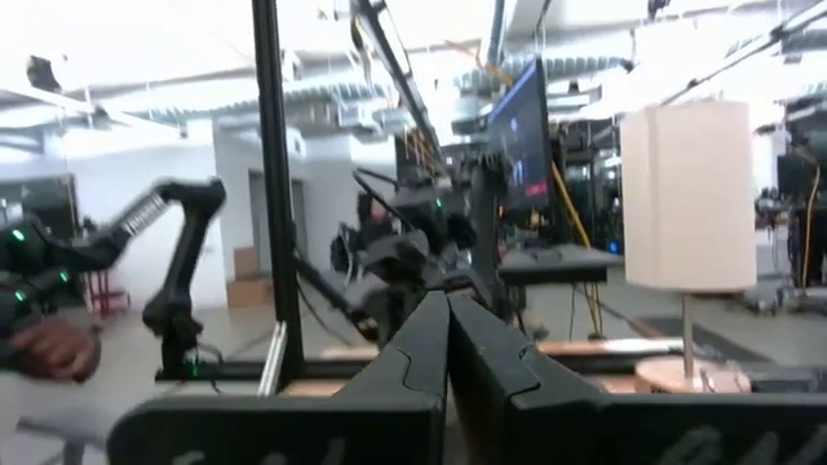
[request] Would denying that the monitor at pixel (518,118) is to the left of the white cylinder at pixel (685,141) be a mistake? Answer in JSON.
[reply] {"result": "yes"}
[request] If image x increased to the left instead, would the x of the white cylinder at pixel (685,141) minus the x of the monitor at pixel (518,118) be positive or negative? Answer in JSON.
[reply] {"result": "negative"}
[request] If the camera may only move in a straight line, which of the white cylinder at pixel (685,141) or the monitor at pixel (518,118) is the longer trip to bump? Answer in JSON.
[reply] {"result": "the monitor"}
